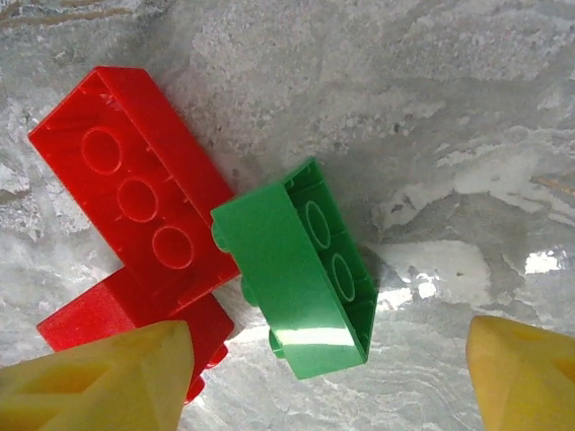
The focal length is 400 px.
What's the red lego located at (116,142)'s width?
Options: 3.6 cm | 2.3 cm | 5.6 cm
3.6 cm
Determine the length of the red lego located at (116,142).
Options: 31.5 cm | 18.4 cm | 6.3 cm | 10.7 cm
6.3 cm
